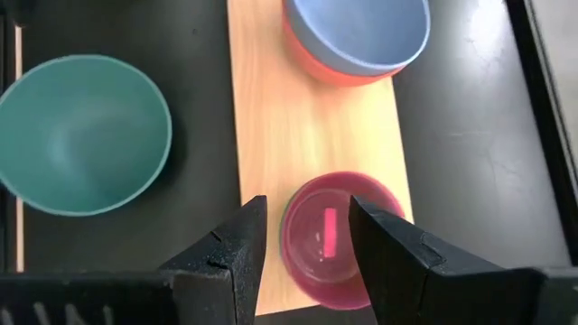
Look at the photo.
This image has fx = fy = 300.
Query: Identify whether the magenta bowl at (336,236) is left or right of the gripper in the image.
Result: Right
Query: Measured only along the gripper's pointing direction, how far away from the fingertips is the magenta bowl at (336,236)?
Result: 158mm
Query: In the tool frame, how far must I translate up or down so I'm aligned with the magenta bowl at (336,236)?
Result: Down by 121mm
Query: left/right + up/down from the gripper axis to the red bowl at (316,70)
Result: Right by 19mm, up by 37mm
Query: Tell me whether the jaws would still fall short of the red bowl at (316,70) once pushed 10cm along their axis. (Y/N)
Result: Y
